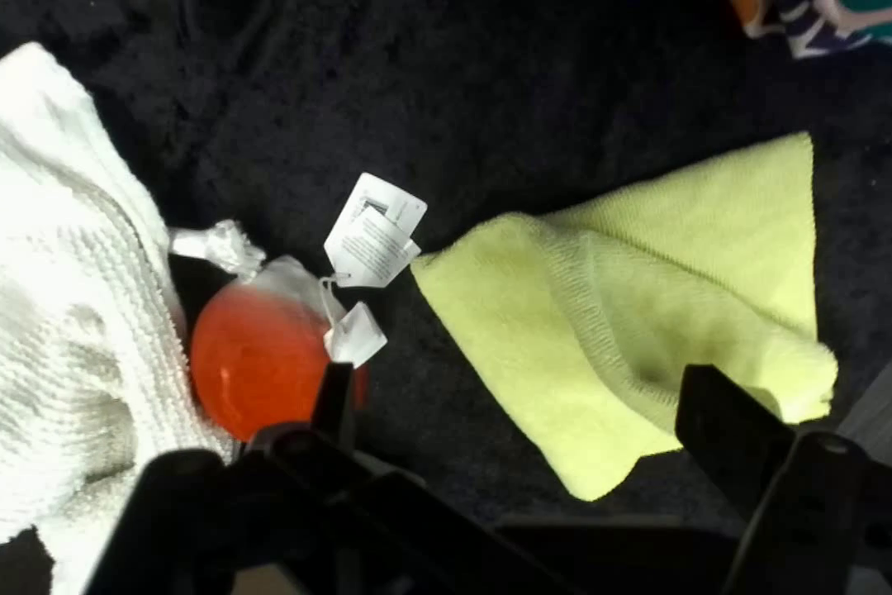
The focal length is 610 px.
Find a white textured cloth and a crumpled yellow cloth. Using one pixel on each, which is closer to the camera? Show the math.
White textured cloth: at (39, 355), depth ≈ 25.1 cm
Crumpled yellow cloth: at (600, 314), depth ≈ 22.1 cm
Depths: 22.1 < 25.1
Answer: crumpled yellow cloth
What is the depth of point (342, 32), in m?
0.23
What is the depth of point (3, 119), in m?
0.23
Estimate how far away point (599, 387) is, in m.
0.29
